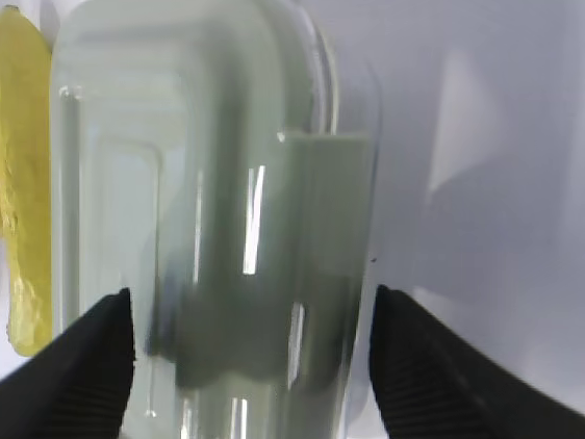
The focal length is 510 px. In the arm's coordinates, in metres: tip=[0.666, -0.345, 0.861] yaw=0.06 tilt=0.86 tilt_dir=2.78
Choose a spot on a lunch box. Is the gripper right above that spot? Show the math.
Lunch box: at (211, 194)
Going straight down, the gripper lands at: (249, 322)
Gap right in the image ≈ 0.003 m
Gap up in the image ≈ 0.032 m
Image right, in the arm's axes = (cos(yaw), sin(yaw)) = (cos(0.06), sin(0.06)) = (0.998, 0.060)
Image up, in the arm's axes = (-sin(yaw), cos(yaw)) = (-0.060, 0.998)
Move = gap right × image right + gap up × image up = 0.003 × (0.998, 0.060) + 0.032 × (-0.060, 0.998) = (0.001, 0.032) m
Goal = tip + move = (0.666, -0.345) + (0.001, 0.032) = (0.667, -0.313) m
Distance to move = √(0.001² + 0.032²) = 0.032 m
Lined up (within 0.02 m)? 0.032 ≥ 0.02, so no
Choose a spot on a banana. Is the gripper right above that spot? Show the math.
Banana: at (18, 194)
Going straight down, the gripper lands at: (249, 322)
Gap right in the image ≈ -0.174 m
Gap up in the image ≈ 0.021 m
Image right, in the arm's axes = (cos(yaw), sin(yaw)) = (cos(0.06), sin(0.06)) = (0.998, 0.060)
Image up, in the arm's axes = (-sin(yaw), cos(yaw)) = (-0.060, 0.998)
Move = gap right × image right + gap up × image up = -0.174 × (0.998, 0.060) + 0.021 × (-0.060, 0.998) = (-0.175, 0.011) m
Goal = tip + move = (0.666, -0.345) + (-0.175, 0.011) = (0.491, -0.334) m
Distance to move = √((-0.175)² + 0.011²) = 0.175 m
Lined up (within 0.02 m)? 0.175 ≥ 0.02, so no
